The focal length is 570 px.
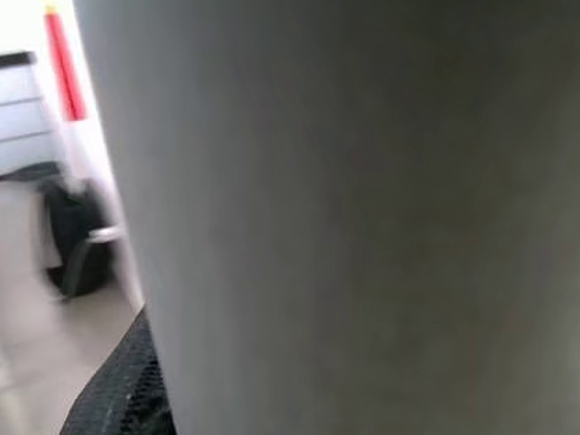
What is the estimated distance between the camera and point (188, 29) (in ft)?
0.142

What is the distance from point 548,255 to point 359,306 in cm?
1.6

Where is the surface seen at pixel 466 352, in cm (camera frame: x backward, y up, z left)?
(-5.2, -1.2, -1.6)

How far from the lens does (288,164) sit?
0.149 ft

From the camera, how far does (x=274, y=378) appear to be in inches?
2.20

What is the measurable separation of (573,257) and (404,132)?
18 mm

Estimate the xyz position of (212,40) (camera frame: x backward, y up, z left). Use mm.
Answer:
(-43, 13, 6)

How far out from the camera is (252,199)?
4.8 centimetres

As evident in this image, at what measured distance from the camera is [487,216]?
0.045m

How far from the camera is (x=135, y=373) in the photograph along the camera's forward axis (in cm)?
6.6

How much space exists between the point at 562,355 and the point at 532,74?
1.09 inches

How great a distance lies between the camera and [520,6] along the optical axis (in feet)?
0.128

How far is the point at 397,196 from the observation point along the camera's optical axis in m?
0.045

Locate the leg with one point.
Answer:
(395,192)
